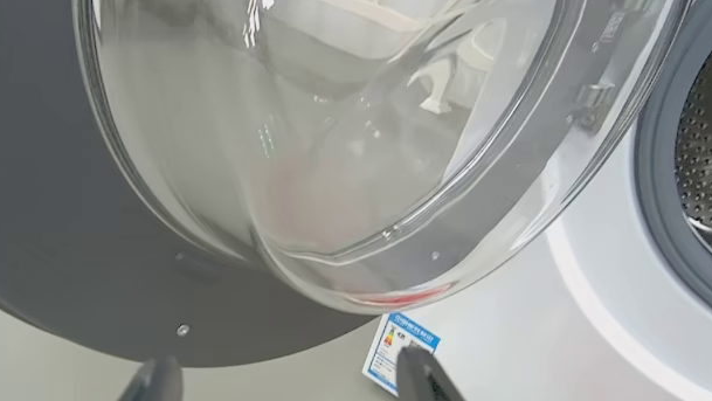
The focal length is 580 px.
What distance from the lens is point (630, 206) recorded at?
18.74 inches

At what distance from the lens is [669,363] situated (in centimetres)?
49.7

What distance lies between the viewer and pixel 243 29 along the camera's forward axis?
0.617ft

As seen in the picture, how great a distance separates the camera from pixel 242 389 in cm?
61.2

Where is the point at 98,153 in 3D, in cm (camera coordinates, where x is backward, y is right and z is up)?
(-18.6, -8.5, 1.6)

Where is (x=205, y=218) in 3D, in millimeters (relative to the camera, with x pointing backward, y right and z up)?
(-213, -57, -7)

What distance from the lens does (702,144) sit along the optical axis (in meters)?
0.710

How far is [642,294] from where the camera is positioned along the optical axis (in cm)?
49.3

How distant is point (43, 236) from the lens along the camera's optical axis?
0.193 metres

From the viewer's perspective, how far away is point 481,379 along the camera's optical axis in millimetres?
586

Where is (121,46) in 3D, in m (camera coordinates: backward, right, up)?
(-0.173, -0.071, 0.046)

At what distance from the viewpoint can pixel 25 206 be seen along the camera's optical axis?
0.184m

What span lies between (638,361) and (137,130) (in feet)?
1.546

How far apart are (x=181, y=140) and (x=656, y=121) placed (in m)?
0.376

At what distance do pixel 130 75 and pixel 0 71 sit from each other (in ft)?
0.119

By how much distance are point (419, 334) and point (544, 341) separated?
0.423 feet
